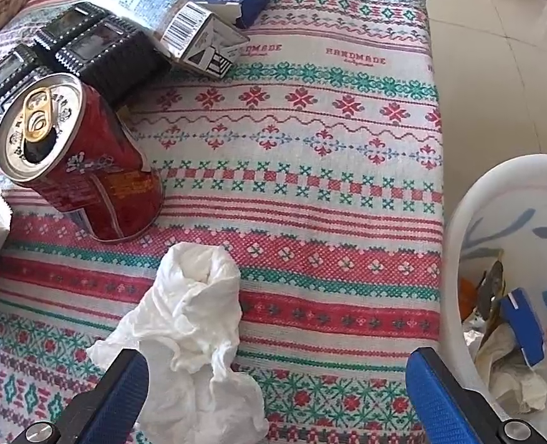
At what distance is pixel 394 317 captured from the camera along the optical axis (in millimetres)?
164

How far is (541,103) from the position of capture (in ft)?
1.968

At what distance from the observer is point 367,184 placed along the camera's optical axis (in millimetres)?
194

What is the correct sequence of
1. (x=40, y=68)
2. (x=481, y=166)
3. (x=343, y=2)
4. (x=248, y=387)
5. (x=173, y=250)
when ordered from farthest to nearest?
1. (x=481, y=166)
2. (x=343, y=2)
3. (x=40, y=68)
4. (x=173, y=250)
5. (x=248, y=387)

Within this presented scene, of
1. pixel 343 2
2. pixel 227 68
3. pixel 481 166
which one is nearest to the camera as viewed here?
pixel 227 68

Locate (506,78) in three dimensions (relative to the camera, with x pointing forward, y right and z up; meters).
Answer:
(0.632, 0.462, 0.298)

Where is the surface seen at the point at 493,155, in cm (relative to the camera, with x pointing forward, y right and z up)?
(55.5, 36.2, 11.6)

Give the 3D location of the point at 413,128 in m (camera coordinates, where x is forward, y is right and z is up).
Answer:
(0.209, 0.081, 0.056)

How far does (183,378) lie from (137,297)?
54mm

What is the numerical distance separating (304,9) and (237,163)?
0.147 meters

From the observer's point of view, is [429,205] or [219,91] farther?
[219,91]

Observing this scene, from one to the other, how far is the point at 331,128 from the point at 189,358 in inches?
5.54

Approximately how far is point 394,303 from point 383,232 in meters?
0.036

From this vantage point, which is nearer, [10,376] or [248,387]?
[248,387]

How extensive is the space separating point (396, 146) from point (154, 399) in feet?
0.570

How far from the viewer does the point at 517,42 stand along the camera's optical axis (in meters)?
0.683

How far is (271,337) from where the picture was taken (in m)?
0.160

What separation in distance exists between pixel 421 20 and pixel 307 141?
0.533 ft

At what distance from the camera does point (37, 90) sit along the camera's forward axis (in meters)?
0.127

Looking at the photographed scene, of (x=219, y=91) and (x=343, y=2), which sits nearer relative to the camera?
(x=219, y=91)

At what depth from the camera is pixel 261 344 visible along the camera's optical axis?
159 mm

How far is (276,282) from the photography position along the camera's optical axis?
17.0 cm

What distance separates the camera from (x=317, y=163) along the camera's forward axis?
19.9cm
